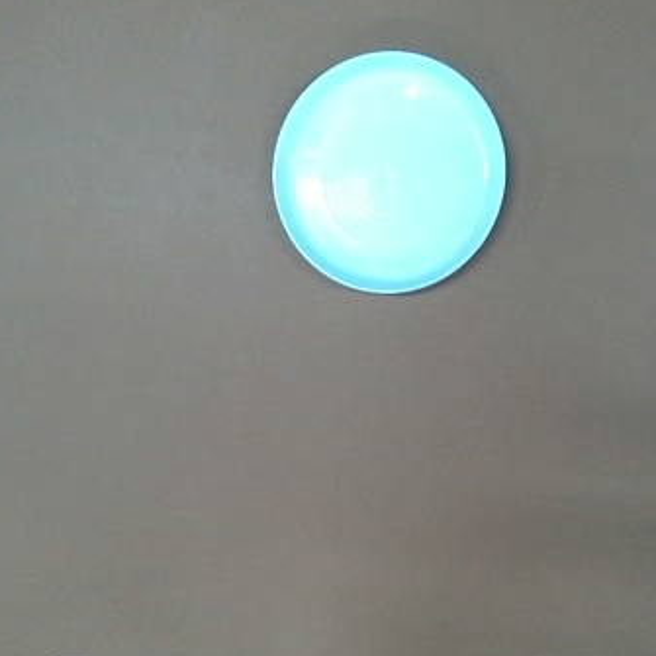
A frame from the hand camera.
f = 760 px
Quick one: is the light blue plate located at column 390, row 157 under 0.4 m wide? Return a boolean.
true

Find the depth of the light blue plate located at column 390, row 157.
0.609 m

